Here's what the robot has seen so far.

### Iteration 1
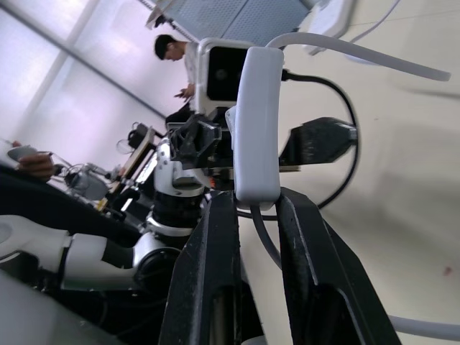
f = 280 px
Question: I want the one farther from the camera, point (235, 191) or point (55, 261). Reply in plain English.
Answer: That would be point (55, 261).

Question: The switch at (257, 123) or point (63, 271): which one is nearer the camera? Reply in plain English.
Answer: The switch at (257, 123) sits closer.


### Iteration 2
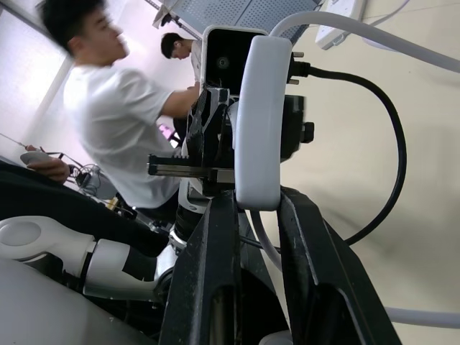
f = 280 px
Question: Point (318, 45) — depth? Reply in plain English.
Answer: Estimated at 582 millimeters.

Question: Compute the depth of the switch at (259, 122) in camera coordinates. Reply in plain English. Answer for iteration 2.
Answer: Close to 85 millimeters.

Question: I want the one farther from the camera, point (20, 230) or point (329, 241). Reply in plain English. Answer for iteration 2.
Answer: point (20, 230)

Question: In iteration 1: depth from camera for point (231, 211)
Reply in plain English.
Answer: Around 79 millimeters.

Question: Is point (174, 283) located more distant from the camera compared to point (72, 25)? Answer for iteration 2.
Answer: No

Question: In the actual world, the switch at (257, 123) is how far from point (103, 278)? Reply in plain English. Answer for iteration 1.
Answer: Approximately 324 millimeters.

